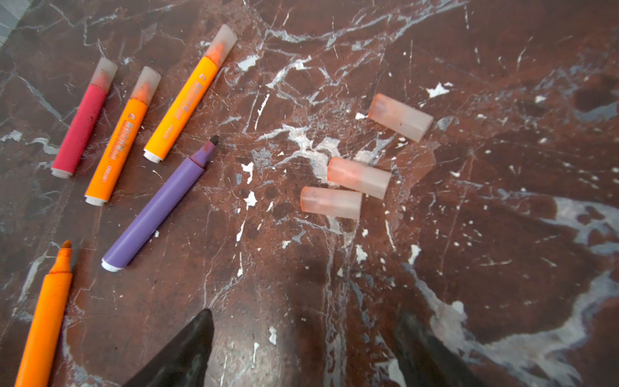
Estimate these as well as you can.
Of the table at pixel (503, 284) and the spot at (176, 121), which is a longer way from the camera?
the spot at (176, 121)
Of the spot at (264, 149) and the spot at (186, 33), which is a longer way from the camera?
the spot at (186, 33)
Of the spot at (468, 129) and the spot at (195, 159), which is a longer way from the camera?
the spot at (195, 159)
